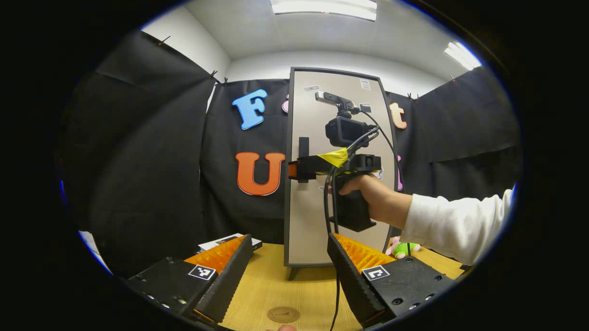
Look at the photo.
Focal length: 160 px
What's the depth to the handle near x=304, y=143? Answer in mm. 445 millimetres
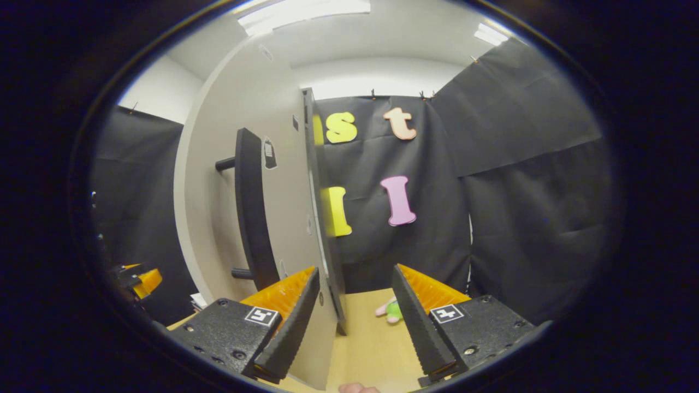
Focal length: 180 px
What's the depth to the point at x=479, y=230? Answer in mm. 755 millimetres
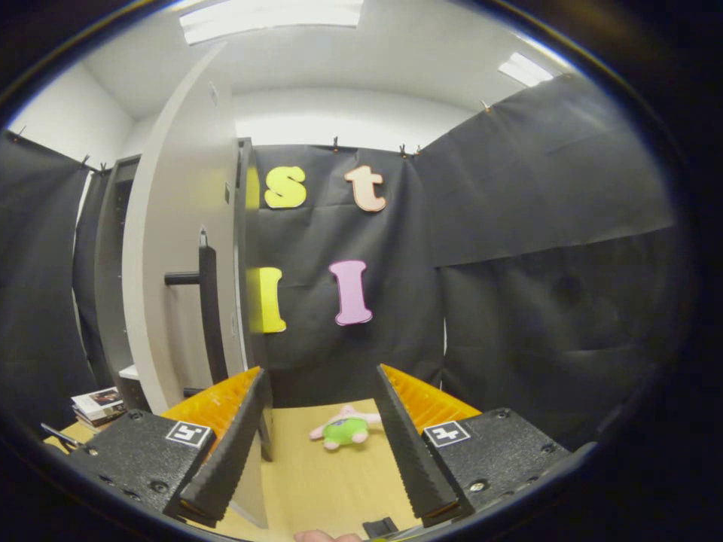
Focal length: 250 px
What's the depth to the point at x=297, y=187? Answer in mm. 1002 millimetres
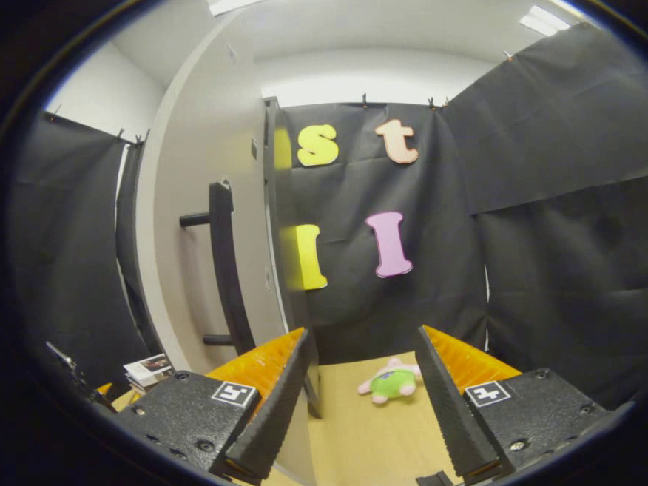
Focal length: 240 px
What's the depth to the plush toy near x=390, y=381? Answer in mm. 540 millimetres
